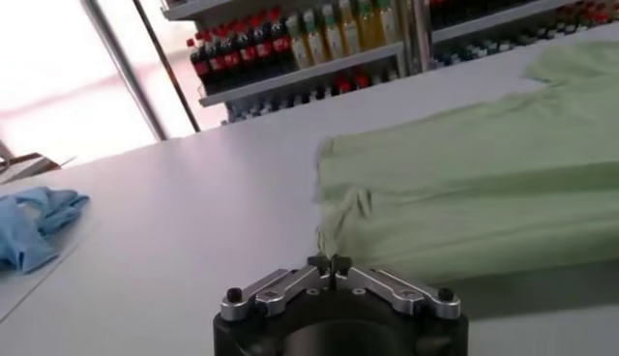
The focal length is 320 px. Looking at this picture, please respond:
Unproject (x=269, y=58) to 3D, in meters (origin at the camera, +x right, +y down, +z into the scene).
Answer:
(-0.166, -0.513, 1.315)

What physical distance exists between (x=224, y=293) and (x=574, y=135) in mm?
375

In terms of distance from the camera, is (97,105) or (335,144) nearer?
(335,144)

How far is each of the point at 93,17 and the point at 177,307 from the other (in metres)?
2.162

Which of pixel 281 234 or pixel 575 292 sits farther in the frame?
pixel 281 234

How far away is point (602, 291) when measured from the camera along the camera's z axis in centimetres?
20.3

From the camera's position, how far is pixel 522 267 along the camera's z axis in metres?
0.226

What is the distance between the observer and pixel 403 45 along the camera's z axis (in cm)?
123.3

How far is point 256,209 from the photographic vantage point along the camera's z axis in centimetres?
39.6

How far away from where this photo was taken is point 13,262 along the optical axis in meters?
0.424

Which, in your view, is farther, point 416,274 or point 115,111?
point 115,111

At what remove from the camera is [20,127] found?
7.346 ft

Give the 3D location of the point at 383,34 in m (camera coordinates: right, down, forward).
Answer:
(0.289, -0.582, 1.244)

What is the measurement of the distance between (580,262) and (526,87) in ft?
1.116

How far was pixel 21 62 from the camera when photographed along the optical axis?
199.4 cm

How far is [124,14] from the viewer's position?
1.819m

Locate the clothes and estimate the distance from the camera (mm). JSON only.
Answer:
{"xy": [484, 173], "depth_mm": 304}

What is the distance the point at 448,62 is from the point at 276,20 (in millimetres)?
743
